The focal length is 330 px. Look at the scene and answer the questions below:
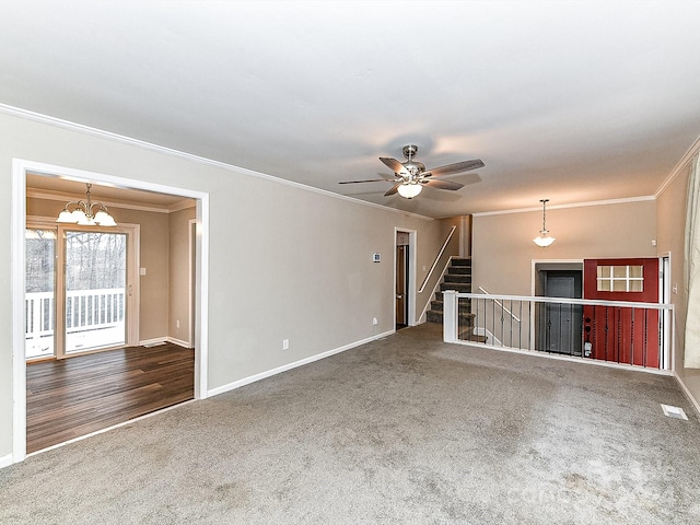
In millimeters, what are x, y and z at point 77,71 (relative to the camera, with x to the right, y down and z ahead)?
(-1567, -1096, 1922)

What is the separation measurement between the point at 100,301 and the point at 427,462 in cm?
583

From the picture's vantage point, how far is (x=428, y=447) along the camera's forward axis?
103 inches

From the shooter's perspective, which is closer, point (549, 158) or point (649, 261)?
point (549, 158)

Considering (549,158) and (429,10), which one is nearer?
(429,10)

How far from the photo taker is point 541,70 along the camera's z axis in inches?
73.6

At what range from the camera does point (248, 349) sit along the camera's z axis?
4.02 metres

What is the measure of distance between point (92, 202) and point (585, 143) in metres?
6.67

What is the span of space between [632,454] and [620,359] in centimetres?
381

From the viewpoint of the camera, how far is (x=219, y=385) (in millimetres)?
3717

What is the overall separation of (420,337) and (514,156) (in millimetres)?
3812

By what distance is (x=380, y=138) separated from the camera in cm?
291

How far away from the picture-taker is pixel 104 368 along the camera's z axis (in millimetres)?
4668

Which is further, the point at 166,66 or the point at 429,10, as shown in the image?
the point at 166,66

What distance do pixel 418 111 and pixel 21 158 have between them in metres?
2.91

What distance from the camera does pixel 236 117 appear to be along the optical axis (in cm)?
253

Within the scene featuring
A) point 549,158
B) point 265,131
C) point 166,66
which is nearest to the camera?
point 166,66

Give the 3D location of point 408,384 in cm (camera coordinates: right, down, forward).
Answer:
(69, 144, 395)

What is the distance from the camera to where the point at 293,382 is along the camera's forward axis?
404 cm

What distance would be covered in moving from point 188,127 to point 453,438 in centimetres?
334

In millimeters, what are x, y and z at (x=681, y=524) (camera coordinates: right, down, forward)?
(1833, 1446, 1848)

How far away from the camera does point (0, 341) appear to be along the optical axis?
7.81 feet

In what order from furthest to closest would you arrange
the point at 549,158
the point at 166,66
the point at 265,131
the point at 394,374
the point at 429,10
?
the point at 394,374
the point at 549,158
the point at 265,131
the point at 166,66
the point at 429,10
